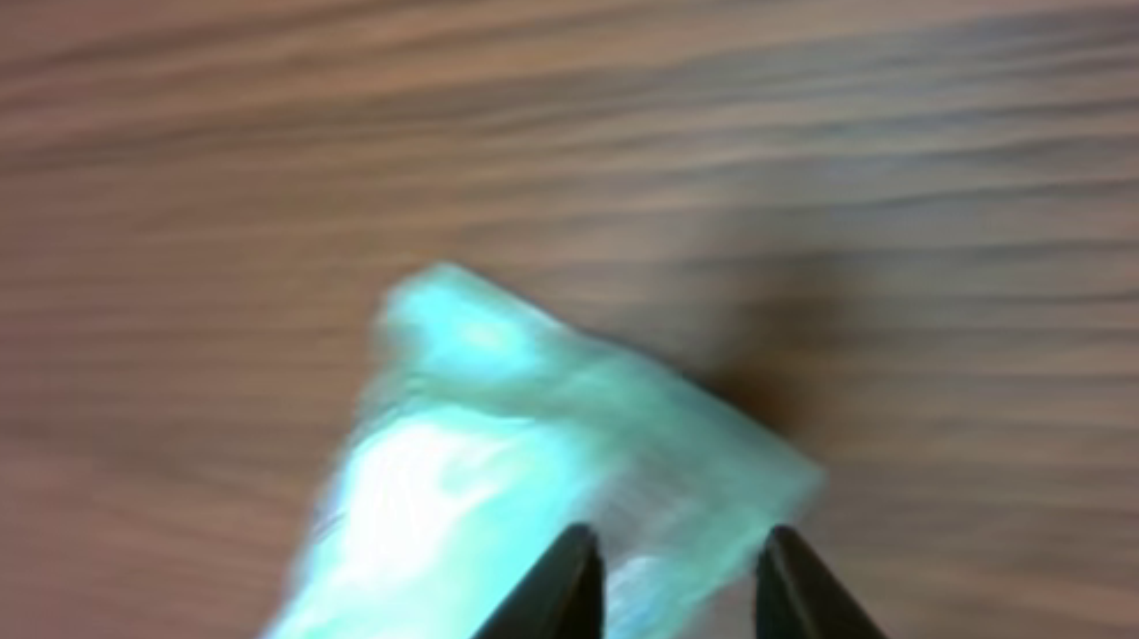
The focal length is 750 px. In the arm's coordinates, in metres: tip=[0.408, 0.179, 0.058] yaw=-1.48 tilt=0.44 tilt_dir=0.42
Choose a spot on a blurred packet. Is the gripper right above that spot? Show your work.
Blurred packet: at (522, 483)
Where the gripper would land: (721, 454)
Error right in the picture ≈ -0.042 m
Error up in the picture ≈ -0.006 m
Picture right, in the arm's axes = (cos(yaw), sin(yaw)) = (cos(-1.48), sin(-1.48)) = (0.091, -0.996)
Picture up, in the arm's axes = (-sin(yaw), cos(yaw)) = (0.996, 0.091)
Move = error right × picture right + error up × picture up = -0.042 × (0.091, -0.996) + (-0.006) × (0.996, 0.091) = (-0.010, 0.041) m
Goal = tip + move = (0.408, 0.179) + (-0.010, 0.041) = (0.398, 0.220) m
Distance to move = √((-0.010)² + 0.041²) = 0.042 m
Lined up (within 0.02 m)? 0.042 ≥ 0.02, so no
